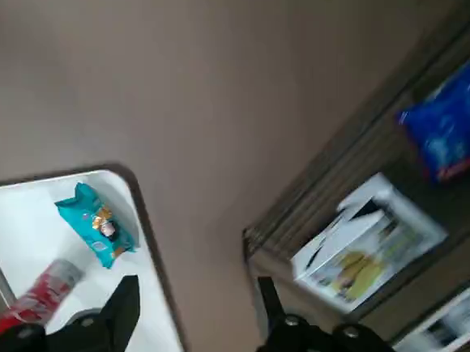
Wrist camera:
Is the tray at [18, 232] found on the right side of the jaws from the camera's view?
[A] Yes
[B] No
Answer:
[B]
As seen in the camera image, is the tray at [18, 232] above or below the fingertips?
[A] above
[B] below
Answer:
[A]
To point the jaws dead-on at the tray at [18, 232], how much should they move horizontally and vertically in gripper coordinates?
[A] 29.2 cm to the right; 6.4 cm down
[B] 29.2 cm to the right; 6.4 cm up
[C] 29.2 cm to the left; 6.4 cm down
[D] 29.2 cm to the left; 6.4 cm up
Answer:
[C]
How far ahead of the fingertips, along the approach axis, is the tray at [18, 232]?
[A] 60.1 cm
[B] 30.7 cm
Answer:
[B]
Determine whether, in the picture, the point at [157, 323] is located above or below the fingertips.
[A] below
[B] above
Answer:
[A]
